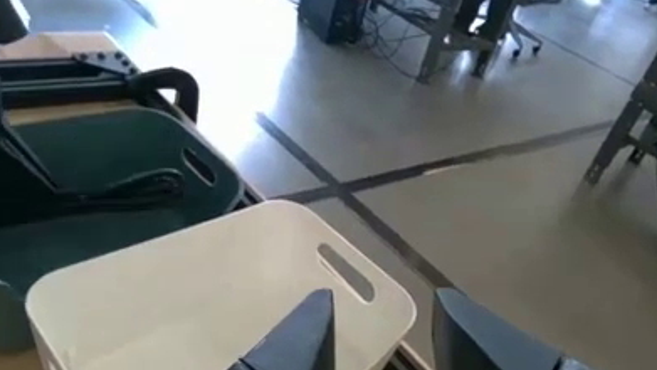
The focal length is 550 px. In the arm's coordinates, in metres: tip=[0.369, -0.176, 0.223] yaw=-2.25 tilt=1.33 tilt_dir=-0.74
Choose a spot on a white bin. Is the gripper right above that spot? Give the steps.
White bin: at (195, 305)
Spot straight below the gripper: below the picture
Gap right in the picture: about -0.073 m
Gap up in the picture: about 0.203 m
Picture right, in the arm's axes = (cos(yaw), sin(yaw)) = (cos(-2.25), sin(-2.25)) = (-0.628, -0.778)
Picture up, in the arm's axes = (-sin(yaw), cos(yaw)) = (0.778, -0.628)
Move = gap right * picture right + gap up * picture up = -0.073 * (-0.628, -0.778) + 0.203 * (0.778, -0.628) = (0.204, -0.071) m
Target = tip + move = (0.369, -0.176) + (0.204, -0.071) = (0.573, -0.247) m
Distance to move = sqrt(0.204^2 + (-0.071)^2) = 0.216 m
Lined up (within 0.02 m)? 0.216 >= 0.02, so no
